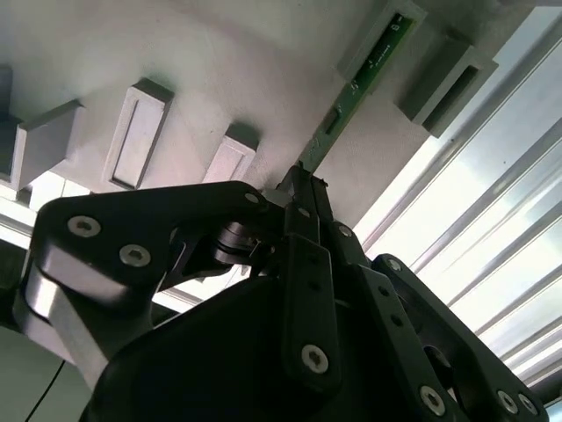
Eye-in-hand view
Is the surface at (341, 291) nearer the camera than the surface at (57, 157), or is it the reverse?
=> surface at (341, 291)
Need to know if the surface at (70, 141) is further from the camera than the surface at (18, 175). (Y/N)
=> Y.
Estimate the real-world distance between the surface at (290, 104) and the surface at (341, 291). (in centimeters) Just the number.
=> 10.0
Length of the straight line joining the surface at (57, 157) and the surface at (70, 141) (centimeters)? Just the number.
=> 1.1
